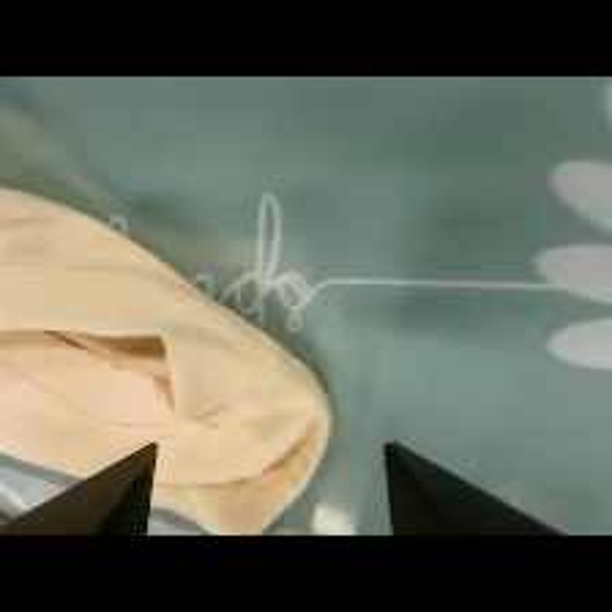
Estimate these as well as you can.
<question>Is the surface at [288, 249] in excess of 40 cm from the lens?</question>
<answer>No.</answer>
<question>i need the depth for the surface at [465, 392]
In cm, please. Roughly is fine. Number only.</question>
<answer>19</answer>
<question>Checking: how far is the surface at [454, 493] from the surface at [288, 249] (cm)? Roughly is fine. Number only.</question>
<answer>9</answer>
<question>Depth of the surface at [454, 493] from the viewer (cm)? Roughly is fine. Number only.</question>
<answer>16</answer>
